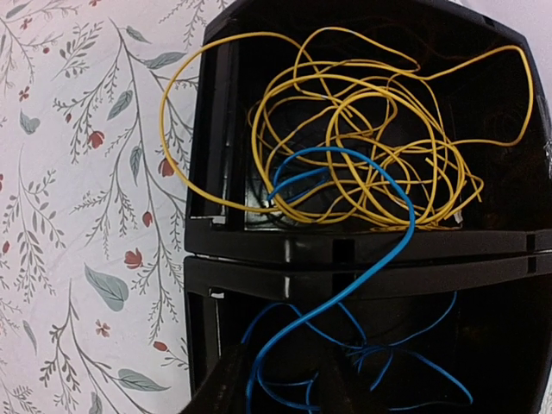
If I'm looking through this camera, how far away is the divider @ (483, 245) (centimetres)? 8.8 centimetres
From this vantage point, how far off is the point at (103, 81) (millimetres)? 159 millimetres
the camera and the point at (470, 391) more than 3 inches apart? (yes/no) Yes
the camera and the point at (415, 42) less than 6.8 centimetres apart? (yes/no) No
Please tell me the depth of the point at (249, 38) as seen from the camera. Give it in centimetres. 12.6 centimetres
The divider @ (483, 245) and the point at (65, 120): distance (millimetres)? 236 millimetres
